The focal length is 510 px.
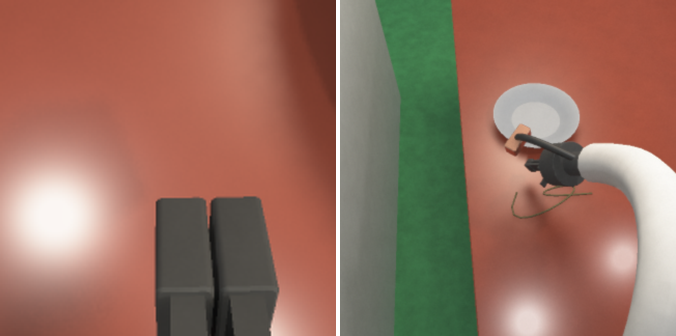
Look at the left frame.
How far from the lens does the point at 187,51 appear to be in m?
0.14

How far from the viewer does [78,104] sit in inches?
5.08

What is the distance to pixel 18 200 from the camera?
12.6cm

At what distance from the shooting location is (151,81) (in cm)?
13.3

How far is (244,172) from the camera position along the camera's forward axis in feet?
0.45

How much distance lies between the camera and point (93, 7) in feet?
0.43
